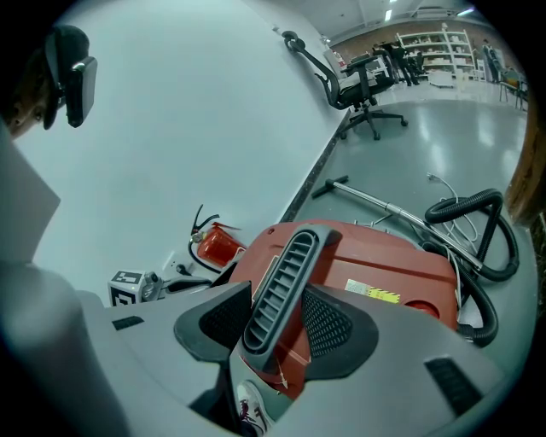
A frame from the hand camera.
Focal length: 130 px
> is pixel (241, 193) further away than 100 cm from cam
no
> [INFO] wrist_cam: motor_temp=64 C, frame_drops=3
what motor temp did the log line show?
64 C
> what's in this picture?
A wide-angle view from a gripper over a red machine with a grey handle, with a hose and metal tube on the floor, a fire extinguisher by the wall and an office chair further back.
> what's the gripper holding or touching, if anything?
the grey ribbed handle on the red machine
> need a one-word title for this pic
Workshop
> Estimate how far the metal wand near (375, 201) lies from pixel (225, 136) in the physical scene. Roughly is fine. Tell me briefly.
approx 72 cm
